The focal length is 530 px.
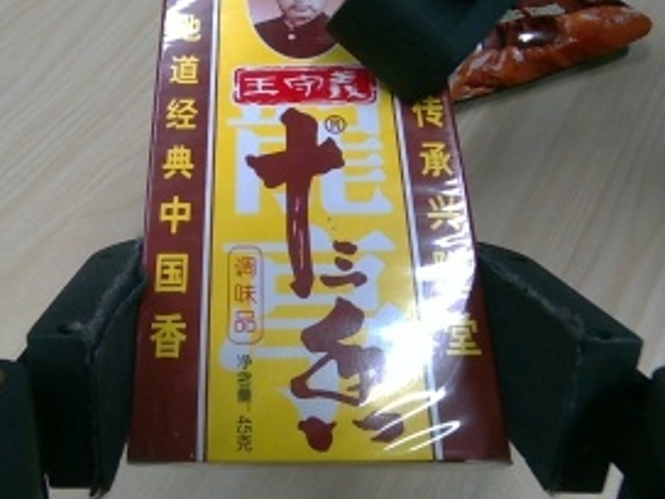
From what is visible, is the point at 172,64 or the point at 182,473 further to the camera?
the point at 182,473

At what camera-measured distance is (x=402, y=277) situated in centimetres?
8.1

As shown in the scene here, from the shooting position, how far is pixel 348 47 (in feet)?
0.29

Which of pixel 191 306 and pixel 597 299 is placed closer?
pixel 191 306

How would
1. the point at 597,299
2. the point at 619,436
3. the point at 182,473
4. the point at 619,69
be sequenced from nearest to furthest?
the point at 619,436
the point at 182,473
the point at 597,299
the point at 619,69

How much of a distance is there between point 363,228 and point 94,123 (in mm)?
201

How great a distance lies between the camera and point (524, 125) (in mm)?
220

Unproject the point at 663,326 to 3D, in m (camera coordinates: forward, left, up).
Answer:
(0.174, -0.098, -0.023)

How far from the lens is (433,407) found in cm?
7.6

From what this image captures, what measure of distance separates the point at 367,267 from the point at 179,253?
0.03 meters

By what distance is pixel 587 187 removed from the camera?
203 mm

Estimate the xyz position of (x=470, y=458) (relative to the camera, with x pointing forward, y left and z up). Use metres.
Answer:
(0.074, -0.018, -0.028)

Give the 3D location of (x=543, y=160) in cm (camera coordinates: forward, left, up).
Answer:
(21.0, -7.8, 3.3)

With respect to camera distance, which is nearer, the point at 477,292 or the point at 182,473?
the point at 477,292

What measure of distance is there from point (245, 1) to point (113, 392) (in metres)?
0.07

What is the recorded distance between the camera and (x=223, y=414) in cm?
7.1

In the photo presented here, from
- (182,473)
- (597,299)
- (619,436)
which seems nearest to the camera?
(619,436)

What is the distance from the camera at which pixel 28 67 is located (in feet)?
0.86

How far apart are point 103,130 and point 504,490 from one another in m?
0.21

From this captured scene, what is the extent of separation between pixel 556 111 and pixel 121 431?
0.21 meters

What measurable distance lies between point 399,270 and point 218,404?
0.108 ft

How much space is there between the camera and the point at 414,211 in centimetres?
8.6

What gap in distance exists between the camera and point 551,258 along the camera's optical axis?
0.617 feet
